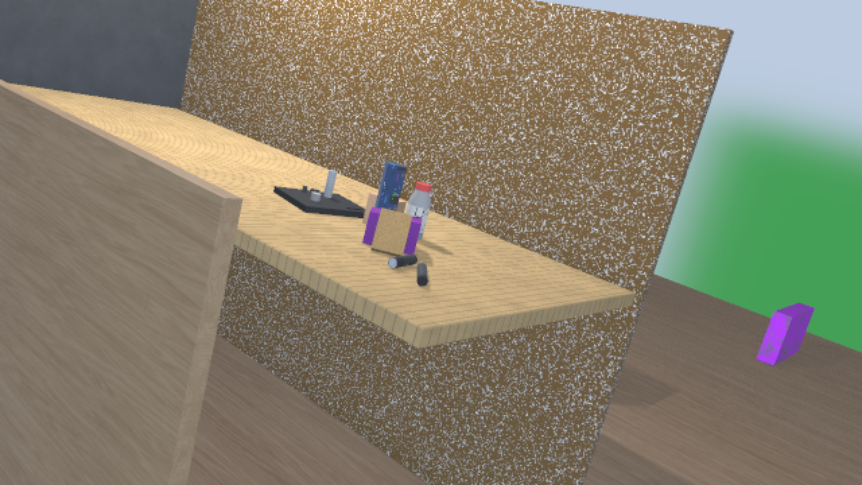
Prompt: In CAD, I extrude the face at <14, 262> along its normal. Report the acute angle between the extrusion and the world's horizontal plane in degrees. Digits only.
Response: 0

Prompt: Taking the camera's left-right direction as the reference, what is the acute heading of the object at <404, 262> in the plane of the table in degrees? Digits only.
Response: 60

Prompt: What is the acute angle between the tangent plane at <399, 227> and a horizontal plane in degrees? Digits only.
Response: 59

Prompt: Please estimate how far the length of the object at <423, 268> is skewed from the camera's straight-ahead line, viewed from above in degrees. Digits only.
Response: 5

